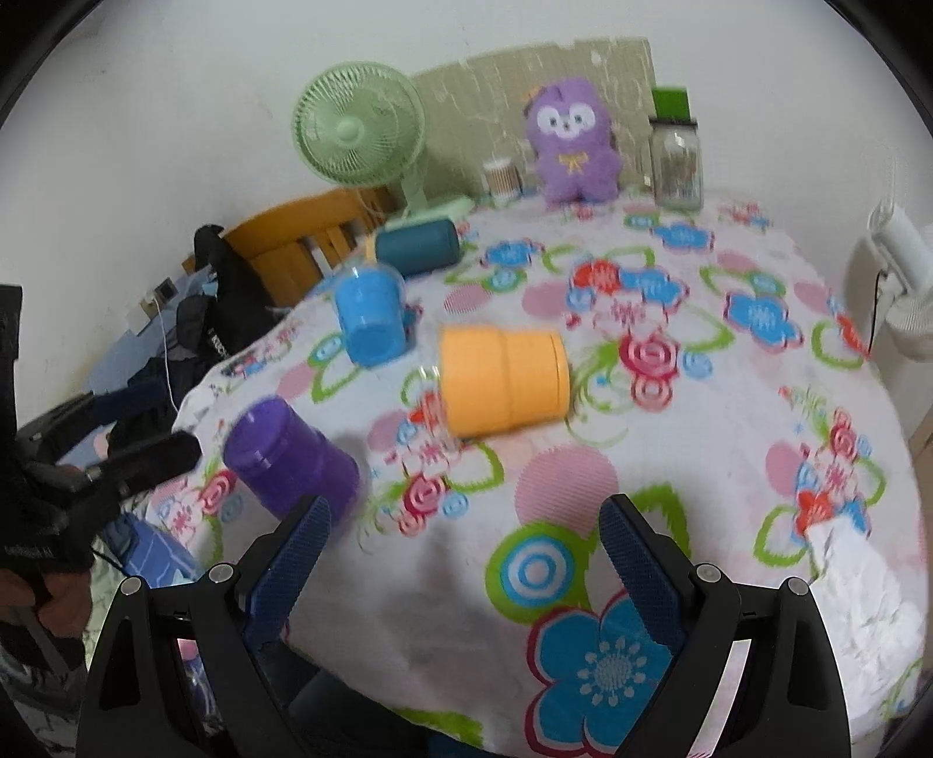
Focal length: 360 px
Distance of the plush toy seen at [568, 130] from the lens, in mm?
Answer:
410
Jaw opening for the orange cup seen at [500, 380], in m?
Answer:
0.071
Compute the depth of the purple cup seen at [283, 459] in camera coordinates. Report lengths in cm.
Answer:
17.3
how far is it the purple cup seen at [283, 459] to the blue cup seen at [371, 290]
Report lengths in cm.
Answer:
18.5
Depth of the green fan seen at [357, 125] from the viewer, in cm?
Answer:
38.1
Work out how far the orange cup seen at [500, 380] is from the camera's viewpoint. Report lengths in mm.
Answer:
191
